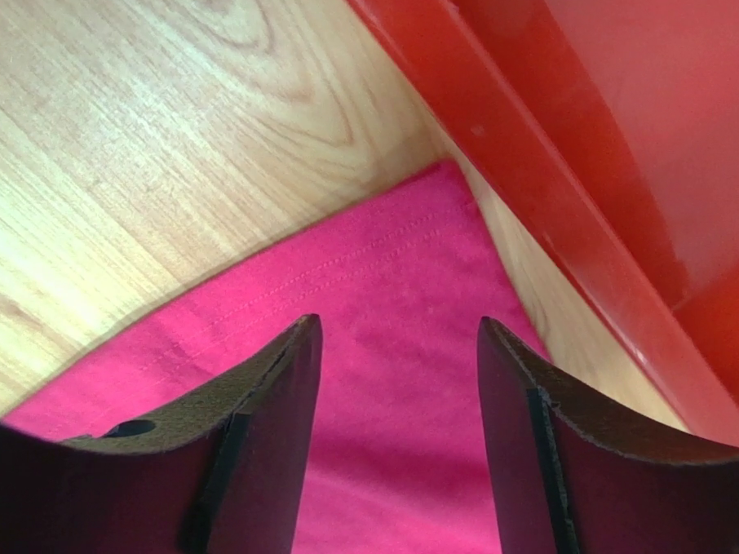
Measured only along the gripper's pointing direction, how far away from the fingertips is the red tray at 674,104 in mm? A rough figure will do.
about 76 mm
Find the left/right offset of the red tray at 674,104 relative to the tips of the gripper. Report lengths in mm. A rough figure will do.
93 mm to the right
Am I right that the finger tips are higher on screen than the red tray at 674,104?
no
